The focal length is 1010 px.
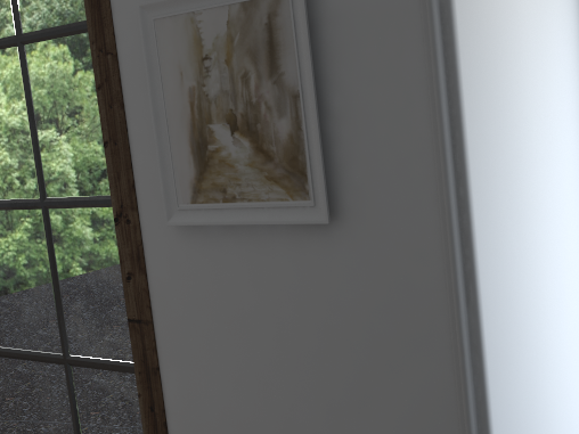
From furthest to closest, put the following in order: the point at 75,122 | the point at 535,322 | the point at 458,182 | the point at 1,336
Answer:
1. the point at 1,336
2. the point at 75,122
3. the point at 535,322
4. the point at 458,182

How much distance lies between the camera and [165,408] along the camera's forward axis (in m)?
2.30

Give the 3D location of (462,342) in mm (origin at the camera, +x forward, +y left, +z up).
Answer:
(1768, -303, -220)

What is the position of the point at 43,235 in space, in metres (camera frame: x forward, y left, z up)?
(2.70, 0.66, -0.05)

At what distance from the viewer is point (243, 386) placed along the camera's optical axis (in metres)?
2.13

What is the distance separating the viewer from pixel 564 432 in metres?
2.03

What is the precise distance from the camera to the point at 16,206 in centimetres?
275

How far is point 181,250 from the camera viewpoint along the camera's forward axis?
7.15 feet

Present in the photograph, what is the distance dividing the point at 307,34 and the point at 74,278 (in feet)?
3.68

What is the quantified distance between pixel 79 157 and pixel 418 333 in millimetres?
1121

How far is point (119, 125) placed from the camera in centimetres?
223

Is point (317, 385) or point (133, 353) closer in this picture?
point (317, 385)

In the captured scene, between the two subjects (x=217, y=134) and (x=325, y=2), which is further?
(x=217, y=134)

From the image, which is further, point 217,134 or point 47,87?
point 47,87

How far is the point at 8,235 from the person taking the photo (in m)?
2.80

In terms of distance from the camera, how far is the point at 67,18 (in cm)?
250

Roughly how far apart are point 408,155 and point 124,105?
73cm

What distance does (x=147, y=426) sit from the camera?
2.34 meters

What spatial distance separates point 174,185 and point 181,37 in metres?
0.31

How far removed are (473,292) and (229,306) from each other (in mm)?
577

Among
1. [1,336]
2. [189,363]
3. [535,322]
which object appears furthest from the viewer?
[1,336]

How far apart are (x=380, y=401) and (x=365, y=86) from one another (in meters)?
0.60

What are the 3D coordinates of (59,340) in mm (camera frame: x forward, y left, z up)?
(2739, 627, -336)
